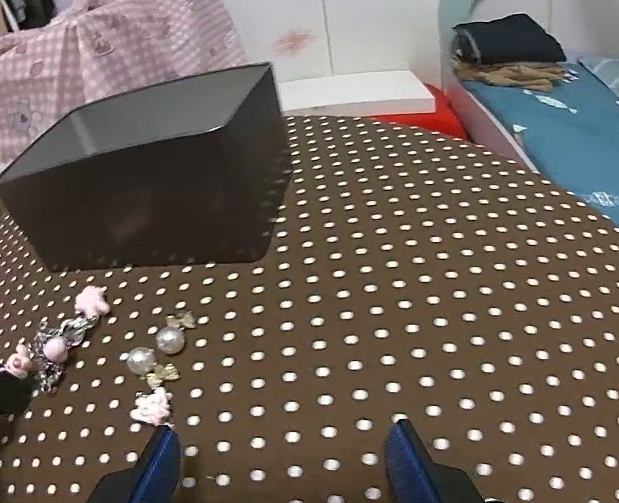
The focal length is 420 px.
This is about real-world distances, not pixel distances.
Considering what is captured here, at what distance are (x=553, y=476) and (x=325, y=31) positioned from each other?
56.77 inches

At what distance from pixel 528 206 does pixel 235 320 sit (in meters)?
0.161

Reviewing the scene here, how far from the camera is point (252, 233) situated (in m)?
0.189

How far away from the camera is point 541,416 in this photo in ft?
0.393

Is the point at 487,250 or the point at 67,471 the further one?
the point at 487,250

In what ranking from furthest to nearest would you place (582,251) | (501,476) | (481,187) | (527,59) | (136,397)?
(527,59)
(481,187)
(582,251)
(136,397)
(501,476)

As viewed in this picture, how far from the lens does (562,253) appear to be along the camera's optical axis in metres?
0.177

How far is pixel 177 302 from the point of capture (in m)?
0.184

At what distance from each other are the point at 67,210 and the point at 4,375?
0.087 m

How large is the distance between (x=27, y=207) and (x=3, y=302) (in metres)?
0.072

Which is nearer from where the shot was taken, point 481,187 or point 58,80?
point 481,187

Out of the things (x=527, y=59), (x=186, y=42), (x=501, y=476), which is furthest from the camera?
(x=527, y=59)

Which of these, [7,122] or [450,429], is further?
[7,122]

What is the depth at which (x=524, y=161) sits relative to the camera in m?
0.839

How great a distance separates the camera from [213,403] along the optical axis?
0.463 feet

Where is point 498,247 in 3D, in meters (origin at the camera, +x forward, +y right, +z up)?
(0.183, 0.088, 0.005)

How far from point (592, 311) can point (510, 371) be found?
5.4 centimetres

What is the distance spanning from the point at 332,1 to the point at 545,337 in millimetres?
1382

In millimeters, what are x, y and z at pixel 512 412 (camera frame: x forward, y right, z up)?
(123, 70, -51)

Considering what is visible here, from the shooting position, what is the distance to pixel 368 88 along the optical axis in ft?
4.064

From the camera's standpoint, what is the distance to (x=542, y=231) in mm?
189

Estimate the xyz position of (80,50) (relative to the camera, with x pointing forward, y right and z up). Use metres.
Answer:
(0.596, -0.378, 0.370)

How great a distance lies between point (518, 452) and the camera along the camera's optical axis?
0.367ft
